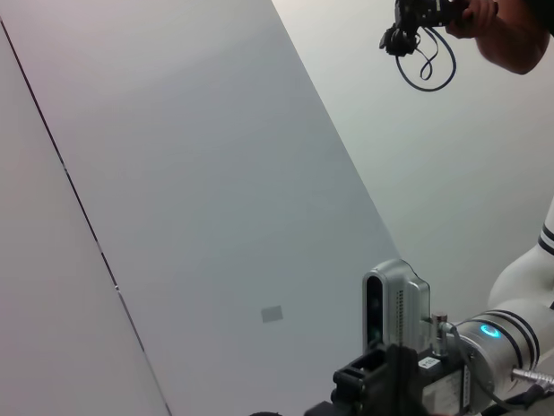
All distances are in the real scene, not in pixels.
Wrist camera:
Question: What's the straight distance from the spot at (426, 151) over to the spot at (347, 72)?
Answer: ~0.38 m

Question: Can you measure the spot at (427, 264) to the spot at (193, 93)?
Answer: 1.04 m

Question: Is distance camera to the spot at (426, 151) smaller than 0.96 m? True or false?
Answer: False

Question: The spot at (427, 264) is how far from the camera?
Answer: That's 1.65 m.

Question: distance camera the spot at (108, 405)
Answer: About 0.67 m from the camera.

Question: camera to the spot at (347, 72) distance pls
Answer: It's about 1.82 m away.

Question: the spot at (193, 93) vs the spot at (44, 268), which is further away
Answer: My answer is the spot at (193, 93).

